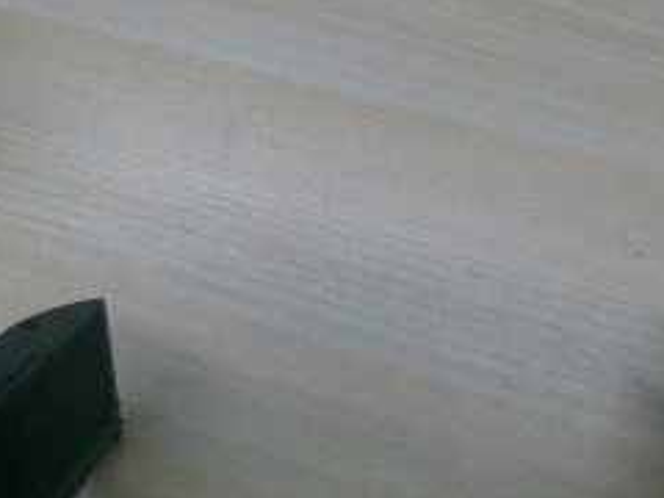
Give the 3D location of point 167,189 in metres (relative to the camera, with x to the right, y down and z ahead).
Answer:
(-0.034, -0.012, 0.128)

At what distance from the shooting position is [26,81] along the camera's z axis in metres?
0.143

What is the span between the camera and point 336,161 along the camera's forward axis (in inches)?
5.12

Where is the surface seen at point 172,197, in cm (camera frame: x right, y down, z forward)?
(-3.3, -1.0, 12.7)

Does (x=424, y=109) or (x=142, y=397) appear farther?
(x=424, y=109)

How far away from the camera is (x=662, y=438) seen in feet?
0.335

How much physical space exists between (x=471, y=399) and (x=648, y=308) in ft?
0.129

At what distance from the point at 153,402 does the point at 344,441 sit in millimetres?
35

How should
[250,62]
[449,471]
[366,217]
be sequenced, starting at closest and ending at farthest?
[449,471] → [366,217] → [250,62]

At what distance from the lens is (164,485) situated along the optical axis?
0.328 feet

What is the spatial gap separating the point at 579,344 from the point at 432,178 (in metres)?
0.045

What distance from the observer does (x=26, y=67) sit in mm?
145

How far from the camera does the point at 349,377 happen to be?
107 millimetres

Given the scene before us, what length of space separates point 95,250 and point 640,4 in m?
0.142

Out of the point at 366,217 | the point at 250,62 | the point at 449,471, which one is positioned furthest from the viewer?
the point at 250,62

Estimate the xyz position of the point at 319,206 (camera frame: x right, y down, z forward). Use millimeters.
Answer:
(-2, -9, 125)

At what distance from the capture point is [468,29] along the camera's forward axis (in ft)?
0.484

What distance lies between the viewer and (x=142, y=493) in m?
0.099

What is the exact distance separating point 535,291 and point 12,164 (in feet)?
0.368

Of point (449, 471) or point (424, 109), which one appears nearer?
point (449, 471)

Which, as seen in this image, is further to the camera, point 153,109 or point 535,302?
point 153,109

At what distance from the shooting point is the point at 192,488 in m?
0.099

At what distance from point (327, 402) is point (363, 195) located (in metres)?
0.044
